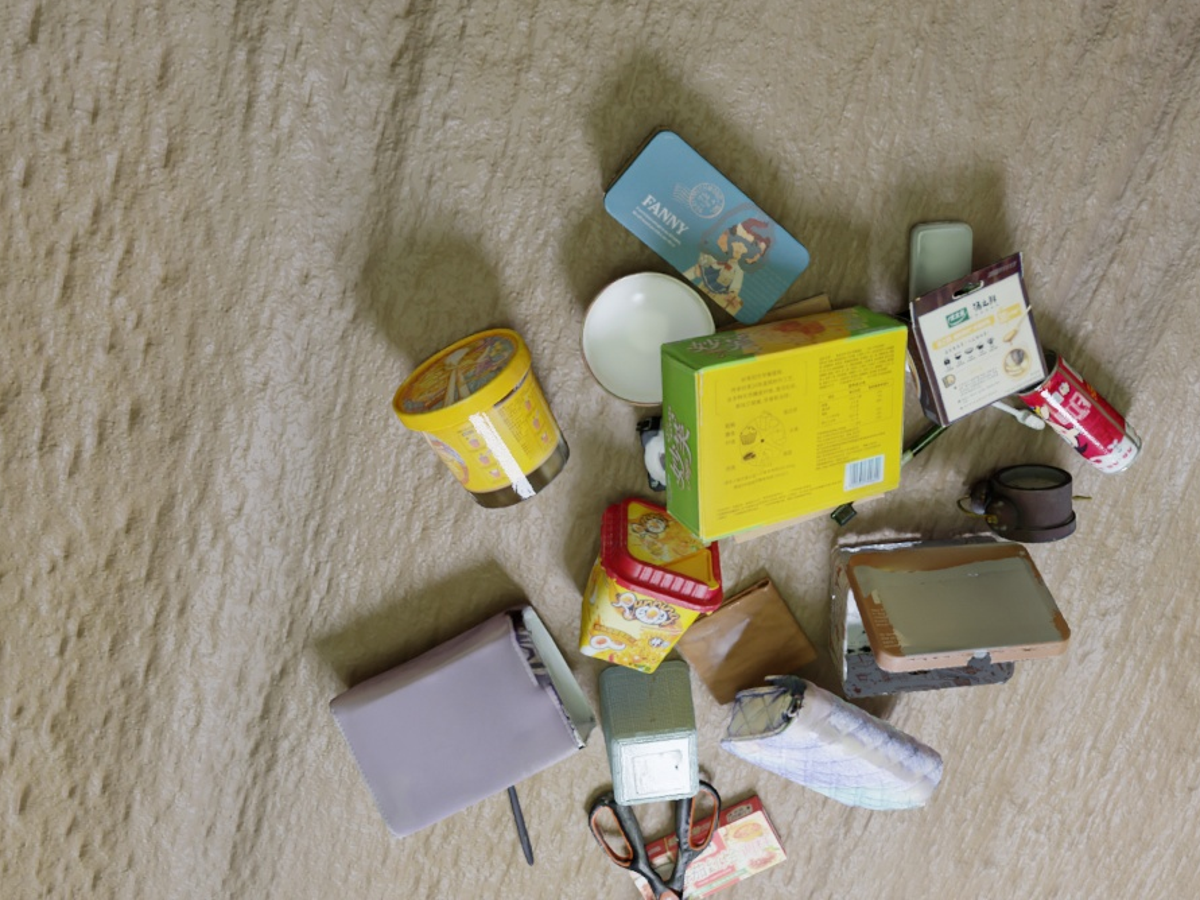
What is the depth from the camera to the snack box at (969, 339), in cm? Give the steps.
Edge pixels: (955, 280), (986, 407)
Physical size across the view ≈ 11.5 cm
Size in the image = √((986 − 955)² + (407 − 280)²) = 131 px
Focal length ≈ 1240 px
Distance = focal length × physical size ÷ size in the image = 1240 × 11.5 ÷ 131 = 108.9 cm
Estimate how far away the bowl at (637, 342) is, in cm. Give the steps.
Edge pixels: (683, 281), (603, 389)
Physical size across the view ≈ 11.4 cm
Size in the image = √((683 − 603)² + (389 − 281)²) = 134 px
Distance = focal length × physical size ÷ size in the image = 1240 × 11.4 ÷ 134 = 105.5 cm
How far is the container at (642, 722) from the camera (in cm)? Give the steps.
Edge pixels: (617, 665), (635, 805)
Physical size across the view ≈ 13.4 cm
Size in the image = √((635 − 617)² + (805 − 665)²) = 141 px
Distance = focal length × physical size ÷ size in the image = 1240 × 13.4 ÷ 141 = 117.8 cm
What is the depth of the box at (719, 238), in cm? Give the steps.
Edge pixels: (630, 164), (784, 294)
Physical size across the view ≈ 16.8 cm
Size in the image = √((784 − 630)² + (294 − 164)²) = 202 px
Distance = focal length × physical size ÷ size in the image = 1240 × 16.8 ÷ 202 = 103.1 cm
